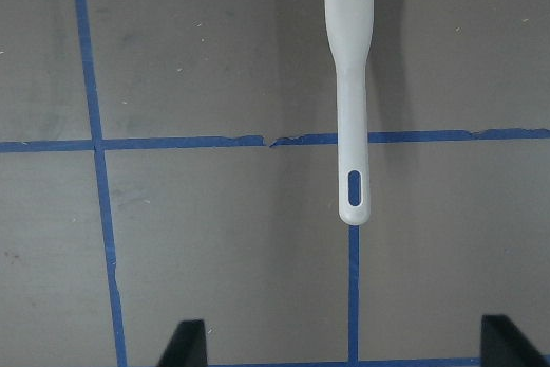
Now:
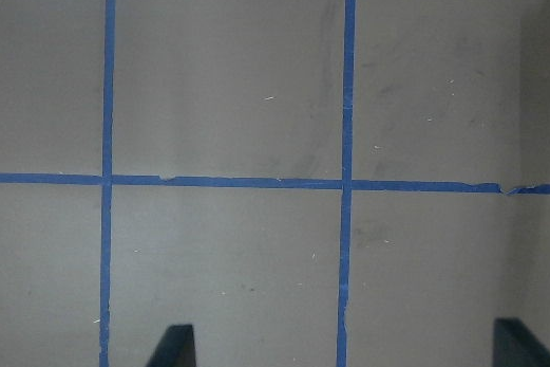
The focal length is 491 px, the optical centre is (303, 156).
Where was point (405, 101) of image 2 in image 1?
[151, 49]
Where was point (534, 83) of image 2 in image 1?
[291, 22]
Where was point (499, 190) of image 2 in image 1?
[262, 143]
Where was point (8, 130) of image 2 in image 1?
out of view
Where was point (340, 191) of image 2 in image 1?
[92, 152]
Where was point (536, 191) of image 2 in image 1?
[301, 142]
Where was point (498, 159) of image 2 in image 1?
[258, 109]
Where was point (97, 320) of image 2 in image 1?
out of view
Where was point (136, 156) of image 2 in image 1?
out of view
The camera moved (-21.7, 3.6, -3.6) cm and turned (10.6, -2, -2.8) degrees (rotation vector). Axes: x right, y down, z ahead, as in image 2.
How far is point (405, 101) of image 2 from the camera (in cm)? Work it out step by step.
In image 1: (151, 49)
Lens distortion: small
Without the rotation = (151, 49) rotated by (-10.6, 2, 2.8) degrees = (176, 135)
Shift in x = 176 - 405 = -229 px
Pixels from centre = 176 - 303 = -127 px
Depth = (focal length × move right - pixels from centre × move ahead) / shift = (491 × (-21.7) - (-127) × (-3.6)) / (-229) = (-10654.7 - 457.2) / (-229) = -11111.9 / (-229) = 48.5 cm
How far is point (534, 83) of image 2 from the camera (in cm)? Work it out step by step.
In image 1: (291, 22)
Lens distortion: small
Without the rotation = (291, 22) rotated by (-10.6, 2, 2.8) degrees = (312, 116)
Shift in x = 312 - 534 = -222 px
Pixels from centre = 312 - 303 = 9 px
Depth = (focal length × move right - pixels from centre × move ahead) / shift = (491 × (-21.7) - 9 × (-3.6)) / (-222) = (-10654.7 - (-32.4)) / (-222) = -10622.3 / (-222) = 47.8 cm
